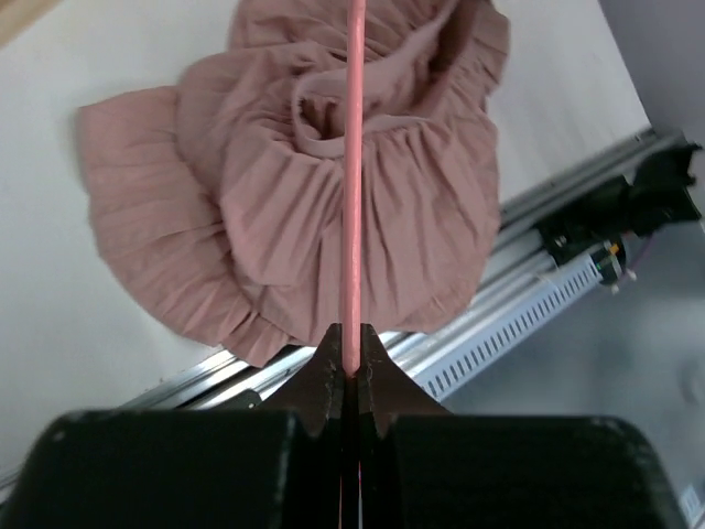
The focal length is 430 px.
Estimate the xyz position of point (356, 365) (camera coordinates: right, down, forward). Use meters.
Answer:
(0.001, 0.023, 0.097)

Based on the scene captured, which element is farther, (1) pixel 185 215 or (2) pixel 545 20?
(2) pixel 545 20

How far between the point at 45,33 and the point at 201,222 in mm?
199

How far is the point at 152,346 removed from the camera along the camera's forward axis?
0.366 m

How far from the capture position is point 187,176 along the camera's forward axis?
0.385 m

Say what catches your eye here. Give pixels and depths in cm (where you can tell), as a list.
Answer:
- skirt (275, 187): 34.3 cm
- hanger wire (353, 165)

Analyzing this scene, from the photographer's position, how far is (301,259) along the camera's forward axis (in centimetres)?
37.3

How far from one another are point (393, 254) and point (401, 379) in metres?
0.336

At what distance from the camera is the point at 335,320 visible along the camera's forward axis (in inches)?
15.96

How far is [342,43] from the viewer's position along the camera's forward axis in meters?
0.418

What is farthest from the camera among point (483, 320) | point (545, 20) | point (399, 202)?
point (545, 20)

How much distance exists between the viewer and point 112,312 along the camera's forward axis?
35.7cm

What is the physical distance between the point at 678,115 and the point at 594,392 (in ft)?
1.662

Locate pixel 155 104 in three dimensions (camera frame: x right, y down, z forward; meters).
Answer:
(-0.176, -0.143, 0.390)

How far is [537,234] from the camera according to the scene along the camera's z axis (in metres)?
0.566

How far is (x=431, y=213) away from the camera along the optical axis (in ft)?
1.472

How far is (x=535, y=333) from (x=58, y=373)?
1.657 feet

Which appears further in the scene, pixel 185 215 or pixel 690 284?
pixel 690 284
